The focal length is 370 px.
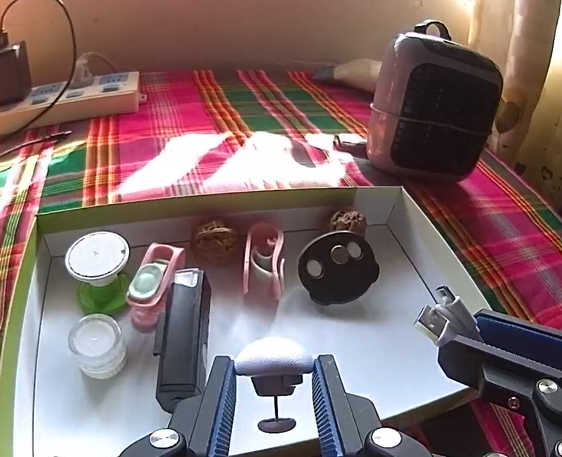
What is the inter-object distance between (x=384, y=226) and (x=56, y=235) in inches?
8.76

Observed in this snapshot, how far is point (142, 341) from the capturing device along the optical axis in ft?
0.563

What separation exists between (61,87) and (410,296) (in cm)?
41.2

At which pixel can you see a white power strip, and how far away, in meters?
[34,106], 0.317 meters

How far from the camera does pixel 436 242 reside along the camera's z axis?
0.220 metres

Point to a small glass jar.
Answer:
(96, 345)

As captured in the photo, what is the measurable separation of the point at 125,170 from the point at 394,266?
0.217 m

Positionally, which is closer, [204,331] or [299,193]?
[204,331]

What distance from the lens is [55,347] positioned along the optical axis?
0.518 feet

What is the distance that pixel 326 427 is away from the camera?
84 millimetres

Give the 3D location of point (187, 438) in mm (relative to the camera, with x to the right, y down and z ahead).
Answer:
(-22, 48, 73)

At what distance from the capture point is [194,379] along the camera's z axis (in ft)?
0.440

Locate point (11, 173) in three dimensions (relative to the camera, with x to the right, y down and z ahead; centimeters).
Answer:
(-23.7, -5.7, 26.5)

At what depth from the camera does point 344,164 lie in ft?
1.089

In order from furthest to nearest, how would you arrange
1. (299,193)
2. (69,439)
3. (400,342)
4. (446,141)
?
(446,141), (299,193), (400,342), (69,439)

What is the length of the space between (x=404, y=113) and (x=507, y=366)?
22.8cm

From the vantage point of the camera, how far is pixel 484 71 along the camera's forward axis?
0.263m

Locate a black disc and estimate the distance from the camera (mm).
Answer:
[337, 269], 207 mm

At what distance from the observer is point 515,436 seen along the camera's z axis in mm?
156

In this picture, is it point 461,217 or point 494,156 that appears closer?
point 461,217

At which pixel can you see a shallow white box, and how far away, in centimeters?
(24,297), 15.1 centimeters
